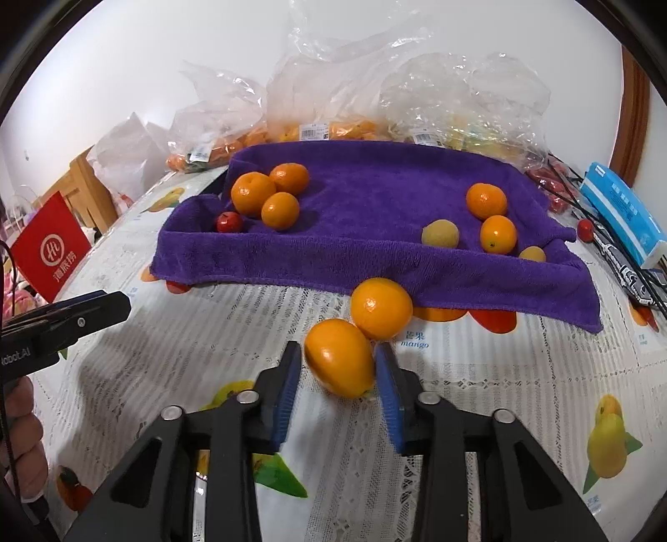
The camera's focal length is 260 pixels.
point <224, 203> camera distance ... 24.9 cm
distance between point <281, 198> and point <314, 332> ... 12.7 cm
range to point <281, 198> ... 20.0 cm
